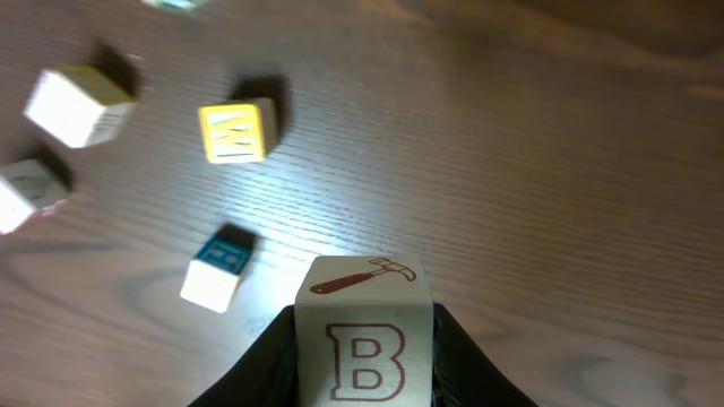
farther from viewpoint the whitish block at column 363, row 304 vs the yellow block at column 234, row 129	the yellow block
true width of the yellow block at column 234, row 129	35 mm
